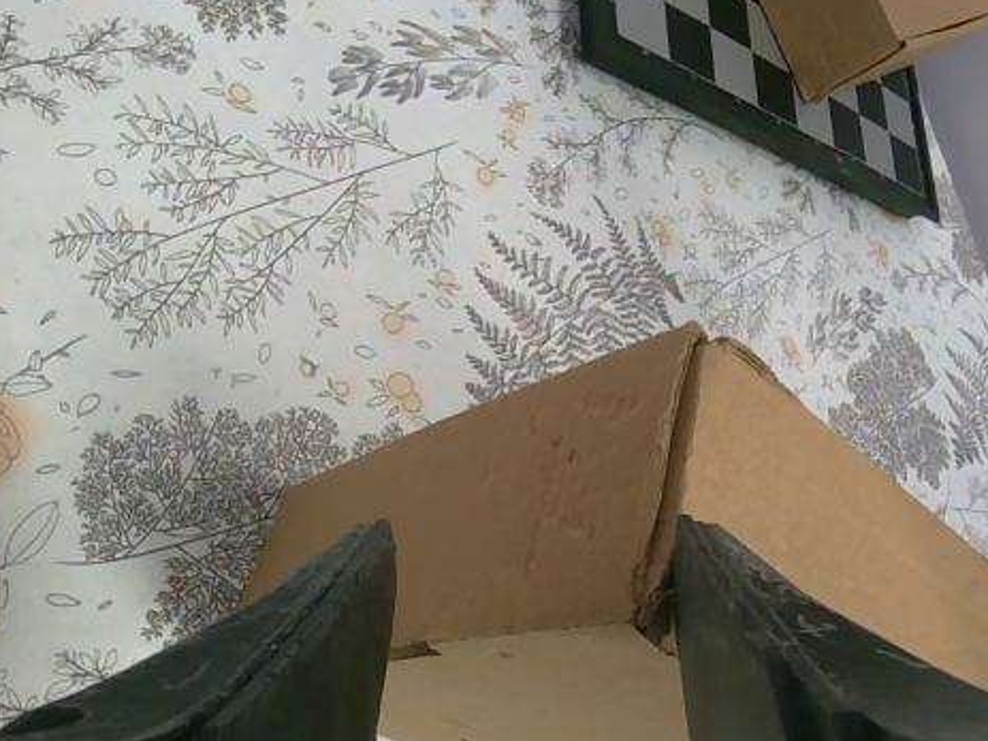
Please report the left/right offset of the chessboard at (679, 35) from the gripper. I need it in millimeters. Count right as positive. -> +69
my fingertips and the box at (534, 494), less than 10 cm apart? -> yes
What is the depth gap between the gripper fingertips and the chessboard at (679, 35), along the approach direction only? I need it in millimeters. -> 378
